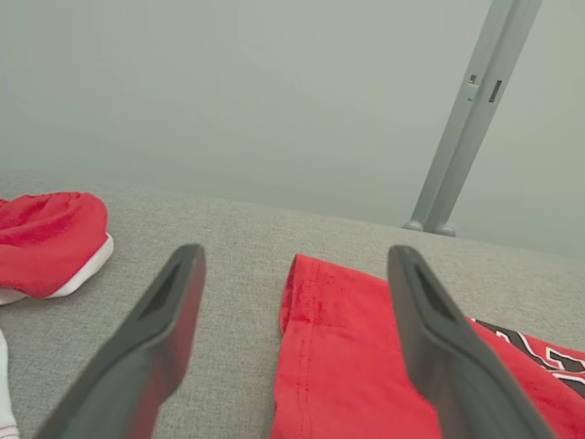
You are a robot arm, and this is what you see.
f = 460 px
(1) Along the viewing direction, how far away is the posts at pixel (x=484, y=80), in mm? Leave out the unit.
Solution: 737
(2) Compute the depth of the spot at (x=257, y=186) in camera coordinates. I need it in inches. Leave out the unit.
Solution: 31.5
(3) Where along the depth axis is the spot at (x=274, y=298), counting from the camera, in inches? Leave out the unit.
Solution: 13.3
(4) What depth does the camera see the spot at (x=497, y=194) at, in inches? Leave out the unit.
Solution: 32.9
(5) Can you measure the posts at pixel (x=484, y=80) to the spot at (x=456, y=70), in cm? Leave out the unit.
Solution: 5.3
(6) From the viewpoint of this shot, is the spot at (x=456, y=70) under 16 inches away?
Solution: No.
